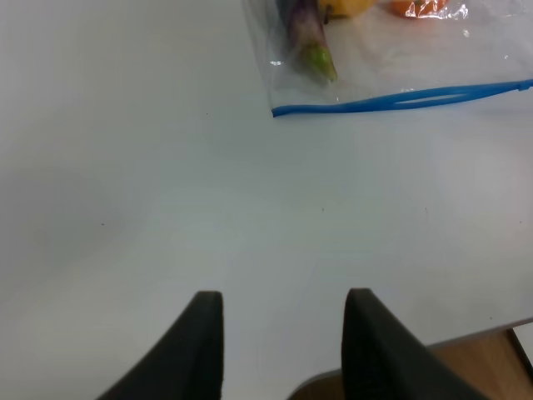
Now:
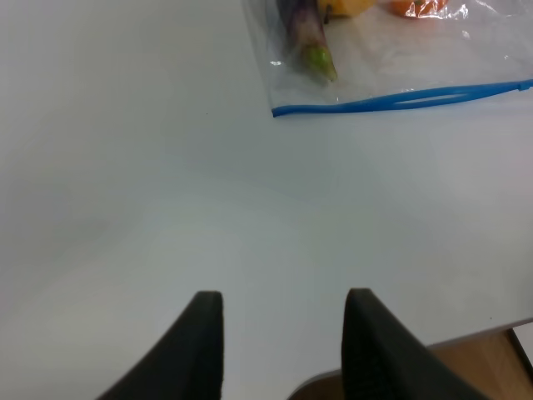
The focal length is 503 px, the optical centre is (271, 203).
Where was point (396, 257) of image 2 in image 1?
[395, 257]
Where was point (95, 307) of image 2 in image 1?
[95, 308]
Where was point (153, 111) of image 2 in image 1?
[153, 111]
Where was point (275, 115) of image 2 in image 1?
[275, 115]
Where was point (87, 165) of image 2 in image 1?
[88, 165]
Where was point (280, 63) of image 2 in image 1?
[280, 63]
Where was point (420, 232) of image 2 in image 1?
[419, 232]
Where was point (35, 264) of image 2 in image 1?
[35, 265]
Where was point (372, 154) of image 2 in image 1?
[372, 154]
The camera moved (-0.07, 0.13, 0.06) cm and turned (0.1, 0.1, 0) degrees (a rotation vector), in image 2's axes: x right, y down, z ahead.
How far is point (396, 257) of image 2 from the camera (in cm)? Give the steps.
Match in image 1: (395, 257)
Lens distortion: small
Corrected for the turn = (395, 257) rotated by (-0.1, -0.1, 0) degrees = (394, 258)
Shift in x = 394 - 396 = -2 px, too small to triangulate
Estimated depth ≈ 38.2 cm
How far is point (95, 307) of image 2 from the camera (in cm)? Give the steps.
Match in image 1: (95, 308)
Lens distortion: small
Corrected for the turn = (95, 308) rotated by (-0.1, -0.1, 0) degrees = (94, 309)
Shift in y = 309 - 307 = 2 px, too small to triangulate
Estimated depth ≈ 34.2 cm
